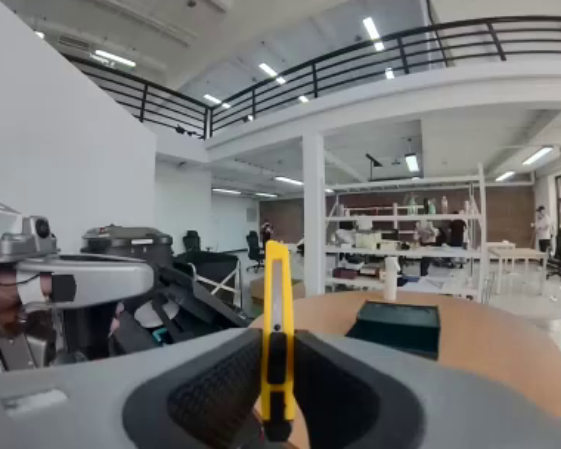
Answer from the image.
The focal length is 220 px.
When you look at this photo, can you tell me which of the two, the point at column 420, row 105 or the point at column 380, row 40, is positioned farther away from the camera that took it?
=> the point at column 380, row 40
What's nearer the camera in this picture, the point at column 431, row 149 or the point at column 430, row 213?
=> the point at column 430, row 213
Are the camera and the point at column 197, row 265 separated by more than 0.9 meters?
=> yes
At what distance from the camera does the point at column 394, row 36 appear, in meters?
=> about 2.29 meters
